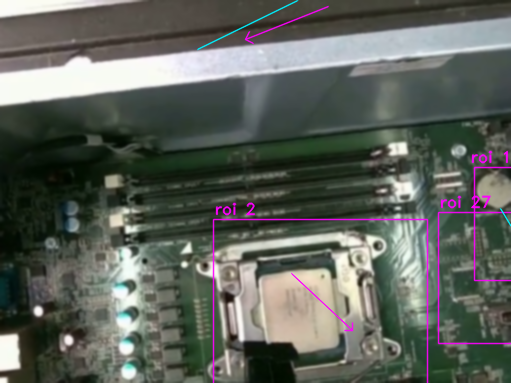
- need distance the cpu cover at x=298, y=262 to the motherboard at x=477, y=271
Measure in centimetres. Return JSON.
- {"result_cm": 9.9}
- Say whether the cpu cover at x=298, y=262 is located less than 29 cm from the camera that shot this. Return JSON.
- {"result": true}
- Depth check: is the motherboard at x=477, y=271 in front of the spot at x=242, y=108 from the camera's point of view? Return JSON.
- {"result": false}
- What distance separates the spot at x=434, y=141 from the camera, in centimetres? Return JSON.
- {"result_cm": 24.5}
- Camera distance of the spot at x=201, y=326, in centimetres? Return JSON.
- {"result_cm": 23.3}
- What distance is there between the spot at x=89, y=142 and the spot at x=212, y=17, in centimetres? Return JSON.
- {"result_cm": 12.1}
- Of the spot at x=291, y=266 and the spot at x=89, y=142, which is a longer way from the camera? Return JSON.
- {"result": "spot at x=291, y=266"}
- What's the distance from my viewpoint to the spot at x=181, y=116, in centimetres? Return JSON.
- {"result_cm": 18.1}
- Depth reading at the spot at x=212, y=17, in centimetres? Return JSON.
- {"result_cm": 8.9}
